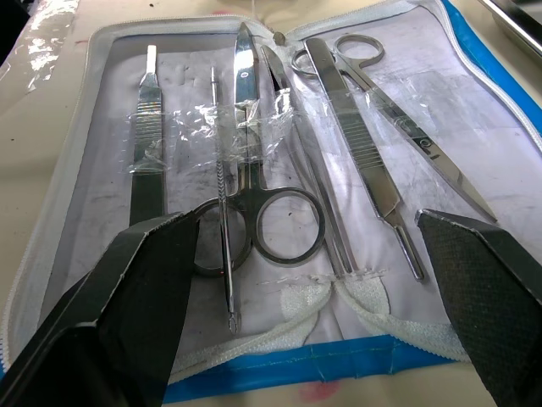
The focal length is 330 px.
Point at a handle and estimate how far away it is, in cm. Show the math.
Pixel: (407, 246)
Edges: (398, 226), (422, 279)
Size in pixels = sqrt((422 - 398)^2 + (279 - 226)^2) = 58 px
Actual size ≈ 1.7 cm
Distance = focal length * actual size / size in pixels = 330 * 1.7 / 58 = 9.7 cm
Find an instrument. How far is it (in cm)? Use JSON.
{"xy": [381, 188], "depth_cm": 11.0}
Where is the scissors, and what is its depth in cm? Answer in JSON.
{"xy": [252, 198], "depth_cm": 11.0}
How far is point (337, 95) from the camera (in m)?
0.14
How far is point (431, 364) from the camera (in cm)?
8.1
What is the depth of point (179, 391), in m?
0.08
